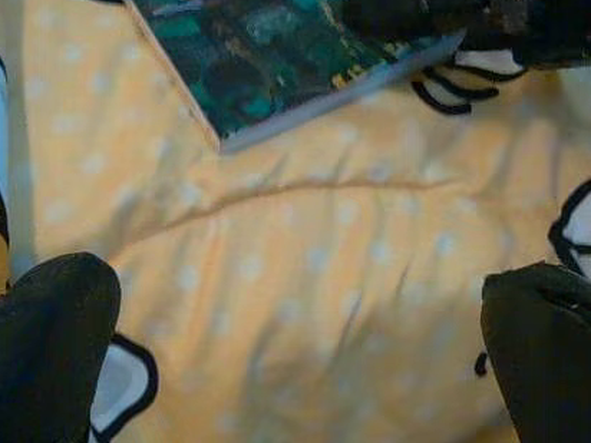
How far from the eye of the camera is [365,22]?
0.909ft

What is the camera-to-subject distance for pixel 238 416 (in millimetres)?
250

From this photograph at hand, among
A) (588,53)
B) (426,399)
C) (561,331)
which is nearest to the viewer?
(561,331)

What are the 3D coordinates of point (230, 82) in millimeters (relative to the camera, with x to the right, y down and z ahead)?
(-31, -65, 276)

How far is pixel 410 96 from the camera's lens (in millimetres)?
287

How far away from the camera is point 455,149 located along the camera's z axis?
0.919 ft

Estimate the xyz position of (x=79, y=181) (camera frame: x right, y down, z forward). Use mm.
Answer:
(-93, -17, 246)

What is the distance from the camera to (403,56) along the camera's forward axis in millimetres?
289

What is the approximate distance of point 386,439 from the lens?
291 mm

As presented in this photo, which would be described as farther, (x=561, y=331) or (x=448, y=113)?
(x=448, y=113)

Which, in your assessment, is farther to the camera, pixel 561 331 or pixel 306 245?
pixel 306 245

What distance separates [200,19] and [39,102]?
89mm

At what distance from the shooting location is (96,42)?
0.278m

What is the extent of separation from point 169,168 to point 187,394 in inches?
3.88

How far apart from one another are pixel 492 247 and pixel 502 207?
0.065 feet

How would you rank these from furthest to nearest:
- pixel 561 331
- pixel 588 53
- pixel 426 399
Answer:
1. pixel 426 399
2. pixel 588 53
3. pixel 561 331

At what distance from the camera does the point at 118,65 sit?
0.273m

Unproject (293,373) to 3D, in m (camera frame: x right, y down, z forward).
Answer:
(-0.001, 0.066, 0.252)

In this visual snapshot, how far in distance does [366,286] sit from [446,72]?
118 mm

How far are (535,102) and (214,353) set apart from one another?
7.68 inches

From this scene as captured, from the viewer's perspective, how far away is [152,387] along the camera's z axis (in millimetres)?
246

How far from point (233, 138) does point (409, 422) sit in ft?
0.527

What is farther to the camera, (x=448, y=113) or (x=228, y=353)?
(x=448, y=113)
